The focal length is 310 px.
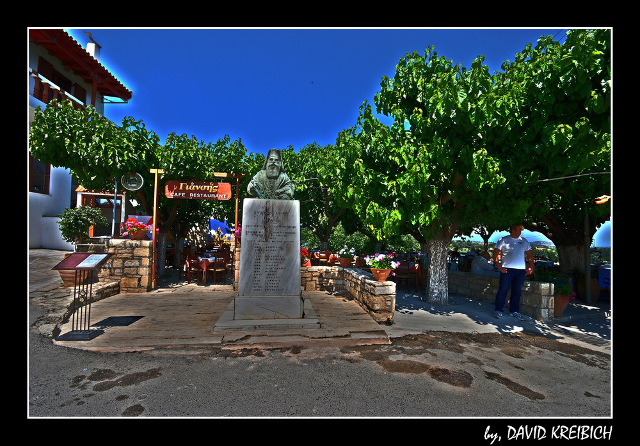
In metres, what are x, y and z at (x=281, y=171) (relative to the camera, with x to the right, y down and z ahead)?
(-0.75, -1.03, 6.20)

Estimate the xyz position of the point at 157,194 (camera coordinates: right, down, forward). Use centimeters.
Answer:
(-516, -92, 995)

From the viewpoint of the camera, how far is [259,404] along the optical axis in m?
2.88

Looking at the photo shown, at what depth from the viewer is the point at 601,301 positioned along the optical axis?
28.8 ft

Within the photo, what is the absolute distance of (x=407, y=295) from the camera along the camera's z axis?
8672mm

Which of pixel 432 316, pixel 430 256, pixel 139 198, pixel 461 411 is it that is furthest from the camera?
pixel 139 198

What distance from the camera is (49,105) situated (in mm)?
9641

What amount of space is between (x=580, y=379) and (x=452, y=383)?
1604 millimetres

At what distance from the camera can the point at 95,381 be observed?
327cm

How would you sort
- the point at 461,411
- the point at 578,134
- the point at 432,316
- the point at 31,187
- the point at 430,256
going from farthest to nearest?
the point at 31,187, the point at 430,256, the point at 432,316, the point at 578,134, the point at 461,411

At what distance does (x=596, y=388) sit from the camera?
3.42 meters

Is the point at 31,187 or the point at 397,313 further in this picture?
the point at 31,187

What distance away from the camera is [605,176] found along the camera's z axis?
19.5 feet

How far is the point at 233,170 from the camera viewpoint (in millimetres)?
11375

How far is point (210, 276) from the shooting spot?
11.9m

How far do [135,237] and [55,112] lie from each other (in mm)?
4674

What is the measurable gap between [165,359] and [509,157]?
20.9 ft

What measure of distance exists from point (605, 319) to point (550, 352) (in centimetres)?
364

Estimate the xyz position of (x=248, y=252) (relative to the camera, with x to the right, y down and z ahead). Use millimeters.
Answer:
(-1256, 518, 5504)

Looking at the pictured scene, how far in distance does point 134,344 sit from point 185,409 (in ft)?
7.01

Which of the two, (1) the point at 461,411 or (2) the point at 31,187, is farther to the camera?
(2) the point at 31,187

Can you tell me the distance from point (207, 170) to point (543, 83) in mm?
9208

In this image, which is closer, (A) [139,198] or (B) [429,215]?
(B) [429,215]
